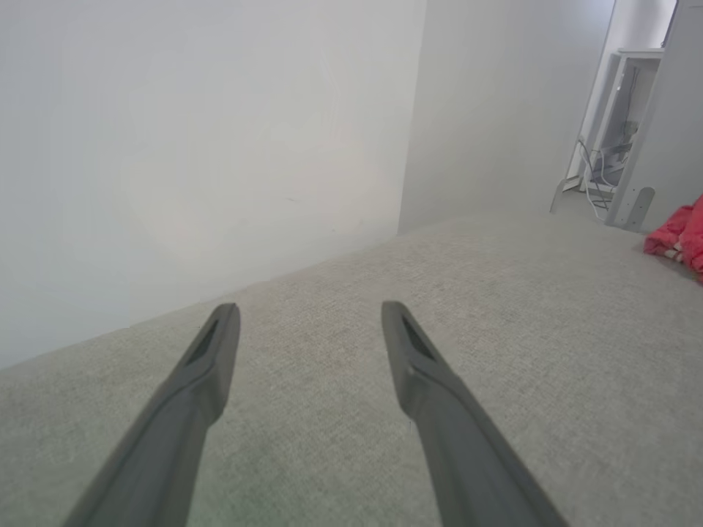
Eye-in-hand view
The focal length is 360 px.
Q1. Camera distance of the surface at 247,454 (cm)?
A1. 13.6

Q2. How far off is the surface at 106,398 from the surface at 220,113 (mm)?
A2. 333

